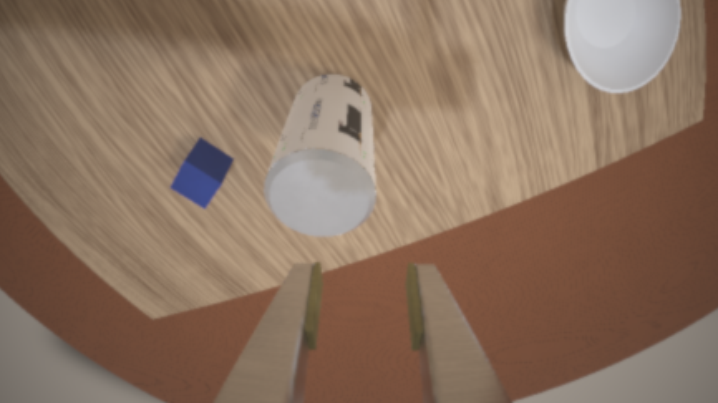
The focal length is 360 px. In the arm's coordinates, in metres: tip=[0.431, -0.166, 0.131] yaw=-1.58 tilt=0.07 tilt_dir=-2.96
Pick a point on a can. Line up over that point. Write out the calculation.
Can: pixel (324, 160)
Going straight down, the gripper lands at: (362, 71)
Gap right in the image: about -0.021 m
Gap up in the image: about -0.004 m
Image right, in the arm's axes = (cos(yaw), sin(yaw)) = (cos(-1.58), sin(-1.58)) = (-0.009, -1.000)
Image up, in the arm's axes = (-sin(yaw), cos(yaw)) = (1.000, -0.009)
Move = gap right * image right + gap up * image up = -0.021 * (-0.009, -1.000) + (-0.004) * (1.000, -0.009) = (-0.004, 0.021) m
New position = tip + move = (0.431, -0.166) + (-0.004, 0.021) = (0.427, -0.145) m
Distance to move = sqrt((-0.004)^2 + 0.021^2) = 0.021 m
Already lined up (within 0.02 m)? 0.021 >= 0.02, so no
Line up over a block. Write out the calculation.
Block: pixel (203, 173)
Going straight down, the gripper lands at: (362, 71)
Gap right in the image: about -0.139 m
Gap up in the image: about -0.072 m
Image right, in the arm's axes = (cos(yaw), sin(yaw)) = (cos(-1.58), sin(-1.58)) = (-0.009, -1.000)
Image up, in the arm's axes = (-sin(yaw), cos(yaw)) = (1.000, -0.009)
Move = gap right * image right + gap up * image up = -0.139 * (-0.009, -1.000) + (-0.072) * (1.000, -0.009) = (-0.071, 0.140) m
New position = tip + move = (0.431, -0.166) + (-0.071, 0.140) = (0.360, -0.026) m
Distance to move = sqrt((-0.071)^2 + 0.140^2) = 0.157 m
Already lined up (within 0.02 m)? 0.157 >= 0.02, so no
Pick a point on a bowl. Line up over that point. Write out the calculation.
Bowl: pixel (620, 19)
Going straight down, the gripper lands at: (362, 71)
Gap right in the image: about 0.226 m
Gap up in the image: about 0.071 m
Image right, in the arm's axes = (cos(yaw), sin(yaw)) = (cos(-1.58), sin(-1.58)) = (-0.009, -1.000)
Image up, in the arm's axes = (-sin(yaw), cos(yaw)) = (1.000, -0.009)
Move = gap right * image right + gap up * image up = 0.226 * (-0.009, -1.000) + 0.071 * (1.000, -0.009) = (0.069, -0.227) m
New position = tip + move = (0.431, -0.166) + (0.069, -0.227) = (0.500, -0.393) m
Distance to move = sqrt(0.069^2 + (-0.227)^2) = 0.237 m
Already lined up (within 0.02 m)? 0.237 >= 0.02, so no
